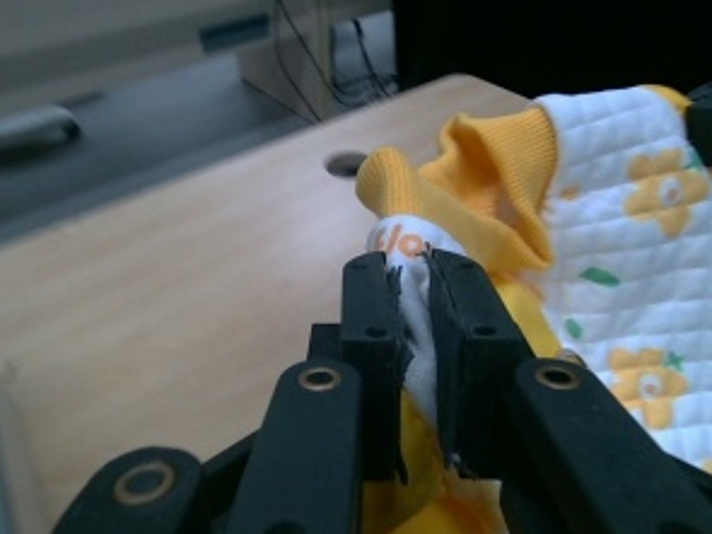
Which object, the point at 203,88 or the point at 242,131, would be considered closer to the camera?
the point at 242,131

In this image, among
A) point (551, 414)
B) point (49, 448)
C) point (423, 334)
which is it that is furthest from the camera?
point (49, 448)

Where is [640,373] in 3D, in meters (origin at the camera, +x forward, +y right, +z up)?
(0.185, 0.101, -0.038)

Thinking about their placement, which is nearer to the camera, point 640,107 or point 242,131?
point 640,107

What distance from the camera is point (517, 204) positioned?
17.1 cm

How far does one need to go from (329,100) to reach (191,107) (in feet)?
1.669

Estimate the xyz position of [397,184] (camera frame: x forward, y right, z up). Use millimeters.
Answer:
(163, 13, 26)

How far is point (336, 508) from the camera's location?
0.165 ft

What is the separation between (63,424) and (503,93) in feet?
1.828

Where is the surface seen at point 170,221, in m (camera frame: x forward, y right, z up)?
(0.454, -0.161, 0.040)

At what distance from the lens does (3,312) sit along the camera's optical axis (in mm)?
379

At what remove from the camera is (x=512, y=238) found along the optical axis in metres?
0.169

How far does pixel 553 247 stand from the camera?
0.179 metres

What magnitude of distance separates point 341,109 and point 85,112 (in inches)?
35.94

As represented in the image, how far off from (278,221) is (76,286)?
166 mm

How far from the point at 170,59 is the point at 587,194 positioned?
146.8 centimetres

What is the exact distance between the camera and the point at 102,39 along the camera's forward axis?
1.285m

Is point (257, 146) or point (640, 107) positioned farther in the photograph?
point (257, 146)

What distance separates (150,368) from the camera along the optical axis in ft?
1.113

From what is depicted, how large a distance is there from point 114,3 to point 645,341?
1.441m

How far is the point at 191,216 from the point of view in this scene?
1.507 ft

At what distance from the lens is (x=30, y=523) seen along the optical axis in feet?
0.743

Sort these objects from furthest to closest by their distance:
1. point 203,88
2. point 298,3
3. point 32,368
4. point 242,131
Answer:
point 203,88
point 242,131
point 298,3
point 32,368
